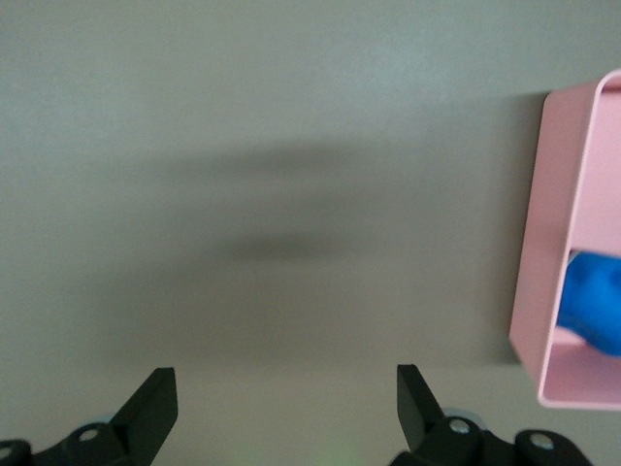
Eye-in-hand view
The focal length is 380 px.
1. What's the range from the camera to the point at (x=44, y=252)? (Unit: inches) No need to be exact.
approx. 20 in
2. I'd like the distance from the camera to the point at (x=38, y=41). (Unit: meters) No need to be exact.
approx. 0.42 m
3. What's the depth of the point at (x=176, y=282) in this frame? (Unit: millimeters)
approx. 495 mm
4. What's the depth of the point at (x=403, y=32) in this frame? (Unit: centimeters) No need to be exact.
approx. 38 cm
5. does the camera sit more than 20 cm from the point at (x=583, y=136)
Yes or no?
yes
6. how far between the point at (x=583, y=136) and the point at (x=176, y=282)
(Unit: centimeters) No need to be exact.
approx. 47 cm
